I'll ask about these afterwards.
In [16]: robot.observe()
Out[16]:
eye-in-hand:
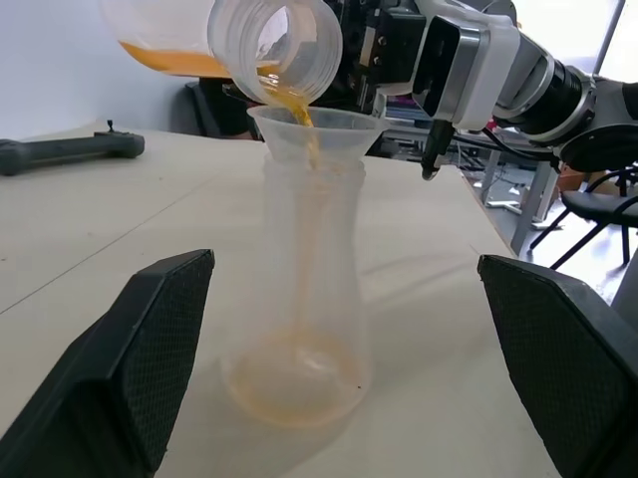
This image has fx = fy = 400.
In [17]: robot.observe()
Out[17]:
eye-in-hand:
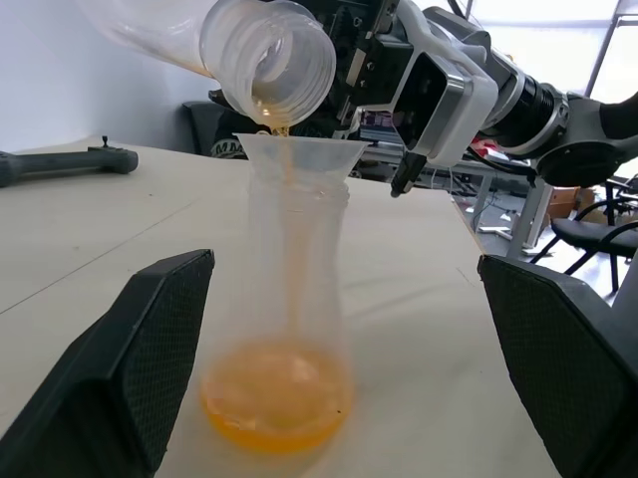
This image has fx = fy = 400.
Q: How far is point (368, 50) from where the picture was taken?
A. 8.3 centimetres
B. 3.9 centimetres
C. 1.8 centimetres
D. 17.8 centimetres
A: D. 17.8 centimetres
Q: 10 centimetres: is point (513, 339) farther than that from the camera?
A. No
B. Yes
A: A. No
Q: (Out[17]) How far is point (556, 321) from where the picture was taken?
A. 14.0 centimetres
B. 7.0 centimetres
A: B. 7.0 centimetres
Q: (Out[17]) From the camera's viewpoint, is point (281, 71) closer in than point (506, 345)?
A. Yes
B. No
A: B. No
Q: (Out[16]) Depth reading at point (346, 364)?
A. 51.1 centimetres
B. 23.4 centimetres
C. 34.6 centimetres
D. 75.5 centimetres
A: B. 23.4 centimetres
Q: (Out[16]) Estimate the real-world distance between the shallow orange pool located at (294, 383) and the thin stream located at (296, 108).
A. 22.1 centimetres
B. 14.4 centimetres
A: B. 14.4 centimetres
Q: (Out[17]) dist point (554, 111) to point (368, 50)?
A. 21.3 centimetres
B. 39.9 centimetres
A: A. 21.3 centimetres
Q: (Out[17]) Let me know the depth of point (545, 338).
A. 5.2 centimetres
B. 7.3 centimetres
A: B. 7.3 centimetres
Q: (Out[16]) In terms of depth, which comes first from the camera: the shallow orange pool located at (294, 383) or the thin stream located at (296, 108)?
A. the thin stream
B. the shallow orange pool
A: A. the thin stream
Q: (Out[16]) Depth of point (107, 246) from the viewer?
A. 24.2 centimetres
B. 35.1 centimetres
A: B. 35.1 centimetres
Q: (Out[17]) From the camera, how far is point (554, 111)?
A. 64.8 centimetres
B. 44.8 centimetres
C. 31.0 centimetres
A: C. 31.0 centimetres
